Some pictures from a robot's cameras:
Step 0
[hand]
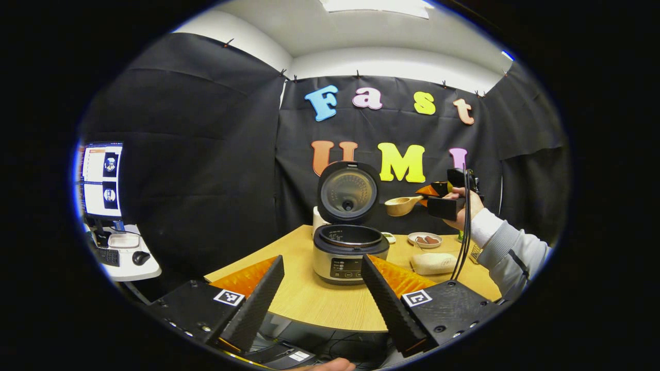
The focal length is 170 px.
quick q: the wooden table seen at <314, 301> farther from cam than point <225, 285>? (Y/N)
Y
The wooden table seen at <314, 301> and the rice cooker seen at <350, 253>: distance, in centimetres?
Approximately 16.9 centimeters
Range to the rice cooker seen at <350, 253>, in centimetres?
Approximately 35.9 centimeters
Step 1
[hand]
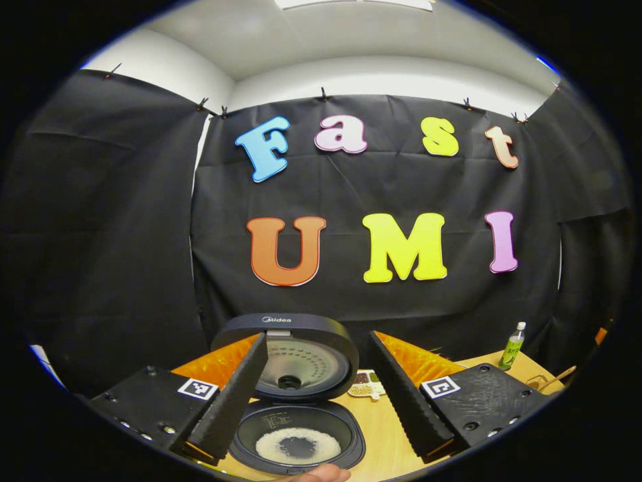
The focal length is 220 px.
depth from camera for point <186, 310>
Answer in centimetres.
Approximately 70.4 centimeters
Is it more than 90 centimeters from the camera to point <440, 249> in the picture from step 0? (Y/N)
N
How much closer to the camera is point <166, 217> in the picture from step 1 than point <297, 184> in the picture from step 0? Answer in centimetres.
37.5 centimeters
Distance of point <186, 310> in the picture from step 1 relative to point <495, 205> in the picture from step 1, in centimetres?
Approximately 138.0 centimeters
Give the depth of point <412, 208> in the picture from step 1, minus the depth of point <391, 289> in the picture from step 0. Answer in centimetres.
65.7 centimeters
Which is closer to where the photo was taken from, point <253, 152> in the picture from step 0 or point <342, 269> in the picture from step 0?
Point <342, 269> in the picture from step 0
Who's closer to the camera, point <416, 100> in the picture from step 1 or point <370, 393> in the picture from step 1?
Point <370, 393> in the picture from step 1
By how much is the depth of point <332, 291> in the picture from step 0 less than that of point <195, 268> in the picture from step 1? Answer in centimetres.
42.7 centimeters
